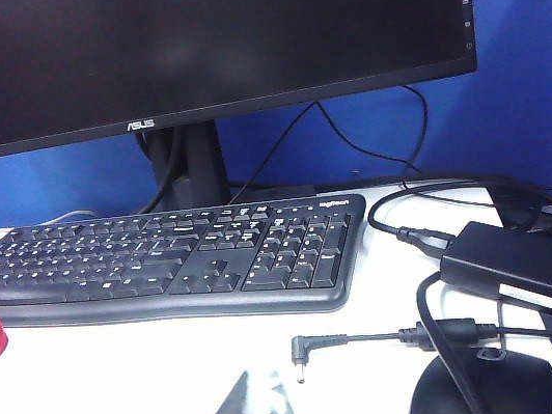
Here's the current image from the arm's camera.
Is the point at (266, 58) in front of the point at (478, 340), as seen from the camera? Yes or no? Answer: No.
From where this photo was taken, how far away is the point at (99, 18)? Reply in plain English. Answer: Seen from the camera, the point at (99, 18) lies at a depth of 16.9 in.
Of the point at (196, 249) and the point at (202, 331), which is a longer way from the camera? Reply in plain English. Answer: Comparing the point at (196, 249) with the point at (202, 331), the object at greater depth is the point at (196, 249).
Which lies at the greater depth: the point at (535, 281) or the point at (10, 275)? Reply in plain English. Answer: Out of the point at (535, 281) and the point at (10, 275), the one further from the camera is the point at (10, 275).
